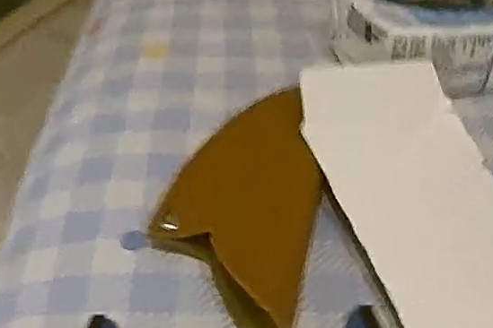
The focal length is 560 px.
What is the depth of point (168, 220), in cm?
19.1
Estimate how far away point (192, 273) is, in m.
0.19
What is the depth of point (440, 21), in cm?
24.4
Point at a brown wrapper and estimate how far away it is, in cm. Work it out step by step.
Position in the image: (246, 200)
Endpoints: (163, 195), (313, 227)
Apparent span = sqrt((313 - 163)^2 + (227 - 195)^2) = 153 px
Real span ≈ 5.5 cm
Distance = focal length * real span / apparent span = 560 * 5.5 / 153 = 20.1 cm
